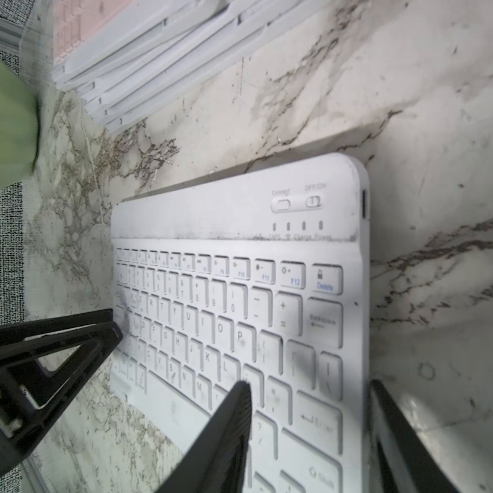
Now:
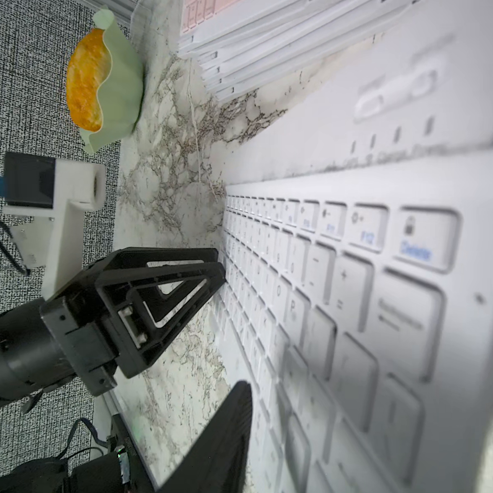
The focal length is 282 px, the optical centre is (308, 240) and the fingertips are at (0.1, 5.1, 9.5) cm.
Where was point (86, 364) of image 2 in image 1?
out of view
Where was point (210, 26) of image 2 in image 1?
[79, 55]
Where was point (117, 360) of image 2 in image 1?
out of view
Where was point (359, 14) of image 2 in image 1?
[221, 38]
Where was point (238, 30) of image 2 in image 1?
[107, 58]
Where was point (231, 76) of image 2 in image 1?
[116, 107]
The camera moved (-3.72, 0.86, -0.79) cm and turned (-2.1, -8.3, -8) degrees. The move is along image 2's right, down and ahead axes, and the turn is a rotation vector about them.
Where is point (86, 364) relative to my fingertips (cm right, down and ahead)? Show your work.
Match in image 1: out of view, so can't triangulate
Estimated depth ≈ 17.5 cm
Right of the camera ≈ -13.7 cm
Down from the camera ≈ 7.2 cm
Offset = (right, down, depth) - fingertips = (-13.7, 7.2, 17.5) - (0.1, 5.1, 9.5) = (-13.8, 2.1, 8.0) cm
Would the fingertips close on that exact spot? no
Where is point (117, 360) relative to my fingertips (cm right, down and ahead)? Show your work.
Match in image 1: out of view, so can't triangulate
Estimated depth ≈ 18.5 cm
Right of the camera ≈ -12.5 cm
Down from the camera ≈ 7.3 cm
Offset = (right, down, depth) - fingertips = (-12.5, 7.3, 18.5) - (0.1, 5.1, 9.5) = (-12.6, 2.2, 9.0) cm
Would the fingertips close on that exact spot? no
